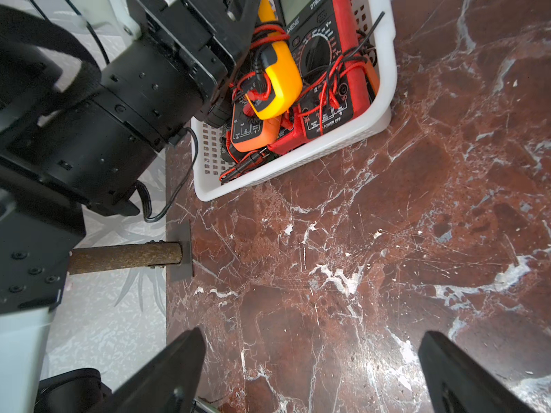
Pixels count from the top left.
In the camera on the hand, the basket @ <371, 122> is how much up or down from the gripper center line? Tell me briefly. About 0.060 m up.
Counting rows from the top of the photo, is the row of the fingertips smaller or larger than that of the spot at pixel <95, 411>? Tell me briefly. The row number is smaller for the fingertips.
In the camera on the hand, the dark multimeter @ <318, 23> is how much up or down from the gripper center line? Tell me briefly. About 0.141 m up.
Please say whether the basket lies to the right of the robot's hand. yes
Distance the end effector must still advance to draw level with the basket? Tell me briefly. Around 0.147 m forward.
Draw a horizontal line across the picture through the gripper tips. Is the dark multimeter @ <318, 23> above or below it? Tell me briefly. In the picture, the dark multimeter @ <318, 23> is above the gripper tips.
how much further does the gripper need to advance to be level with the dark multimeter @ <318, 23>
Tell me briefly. Approximately 0.242 m.
